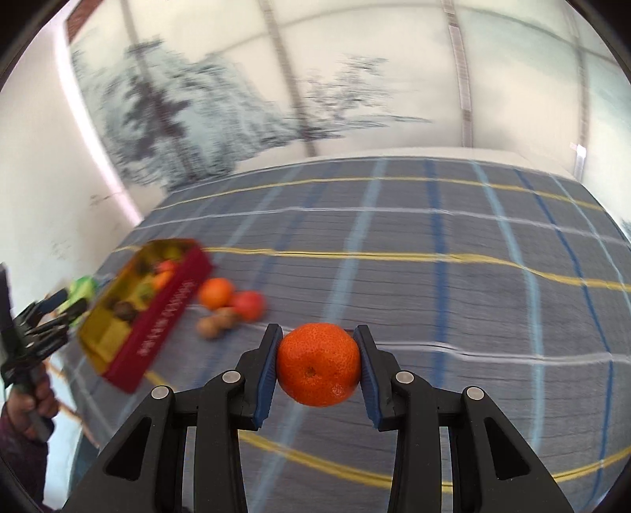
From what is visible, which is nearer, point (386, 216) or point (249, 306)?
point (249, 306)

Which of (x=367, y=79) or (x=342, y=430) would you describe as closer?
(x=342, y=430)

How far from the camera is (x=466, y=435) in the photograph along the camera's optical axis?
0.050m

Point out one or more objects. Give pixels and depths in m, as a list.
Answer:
- tin [158, 316]: 0.251 m
- orange mandarin [319, 364]: 0.093 m

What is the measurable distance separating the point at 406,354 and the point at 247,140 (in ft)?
2.625

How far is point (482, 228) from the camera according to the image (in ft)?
0.862

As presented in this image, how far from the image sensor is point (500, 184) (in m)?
0.327

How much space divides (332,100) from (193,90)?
47.7 centimetres

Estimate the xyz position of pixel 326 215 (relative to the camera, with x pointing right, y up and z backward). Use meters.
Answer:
(0.016, 0.079, -0.365)

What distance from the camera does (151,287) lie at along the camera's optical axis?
0.304 m

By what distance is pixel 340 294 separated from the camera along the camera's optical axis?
9.81 inches

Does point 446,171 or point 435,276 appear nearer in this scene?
point 435,276

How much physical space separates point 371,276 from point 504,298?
0.486ft

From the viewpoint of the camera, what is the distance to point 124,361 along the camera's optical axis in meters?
0.200

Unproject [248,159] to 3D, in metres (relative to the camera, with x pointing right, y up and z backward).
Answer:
(-0.240, 0.380, -0.774)

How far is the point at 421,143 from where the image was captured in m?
0.595

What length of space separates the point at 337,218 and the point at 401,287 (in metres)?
0.159

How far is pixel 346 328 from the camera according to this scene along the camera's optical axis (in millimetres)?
217
